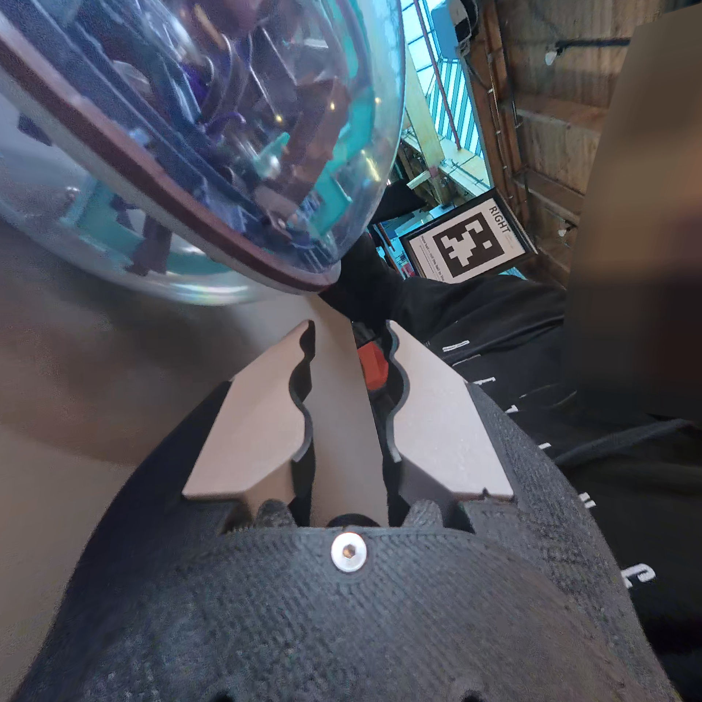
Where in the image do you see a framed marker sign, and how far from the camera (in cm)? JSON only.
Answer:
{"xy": [467, 243], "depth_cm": 86.5}

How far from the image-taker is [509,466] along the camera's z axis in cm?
6.9

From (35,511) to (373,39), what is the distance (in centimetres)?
17.0

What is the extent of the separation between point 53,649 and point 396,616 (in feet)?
0.165

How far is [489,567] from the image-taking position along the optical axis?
48 mm

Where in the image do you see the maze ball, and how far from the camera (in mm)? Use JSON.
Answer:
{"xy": [197, 125], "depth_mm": 67}

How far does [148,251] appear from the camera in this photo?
0.094 metres

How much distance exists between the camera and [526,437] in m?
0.076

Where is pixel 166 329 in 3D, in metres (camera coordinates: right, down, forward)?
(-0.093, -0.011, 0.149)

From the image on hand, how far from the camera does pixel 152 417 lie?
0.121 m

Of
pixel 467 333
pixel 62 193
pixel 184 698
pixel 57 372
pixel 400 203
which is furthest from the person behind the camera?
pixel 400 203

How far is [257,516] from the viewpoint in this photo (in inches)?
2.55

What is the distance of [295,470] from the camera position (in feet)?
0.230

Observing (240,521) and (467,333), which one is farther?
(467,333)

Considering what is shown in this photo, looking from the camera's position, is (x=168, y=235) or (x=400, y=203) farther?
(x=400, y=203)

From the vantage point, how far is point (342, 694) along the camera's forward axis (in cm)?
3.7

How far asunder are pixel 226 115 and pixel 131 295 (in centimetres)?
10.7

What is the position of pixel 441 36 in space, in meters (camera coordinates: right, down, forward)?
(1.171, -4.086, 3.825)

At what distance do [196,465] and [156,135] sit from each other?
0.235ft
